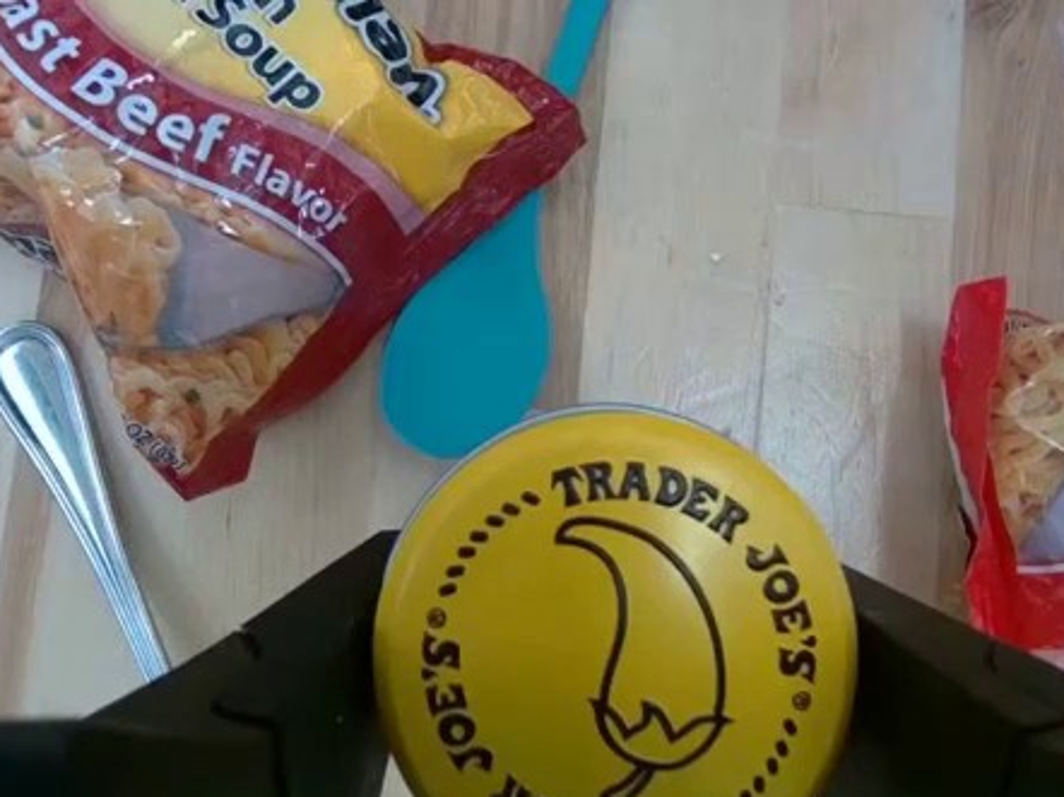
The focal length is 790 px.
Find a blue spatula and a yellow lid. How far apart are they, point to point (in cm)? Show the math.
Blue spatula: pixel (465, 357), depth ≈ 17.7 cm
Yellow lid: pixel (617, 627), depth ≈ 7.4 cm
Offset in the image plane ≈ 4.2 cm
Depth offset = 17.7 - 7.4 = 10.3 cm
Distance = √(offset in the image plane² + depth offset²) = √(4.2² + 10.3²) = 11.1 cm
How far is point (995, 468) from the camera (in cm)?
16.2
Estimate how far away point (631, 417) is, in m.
0.078
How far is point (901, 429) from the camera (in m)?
0.184
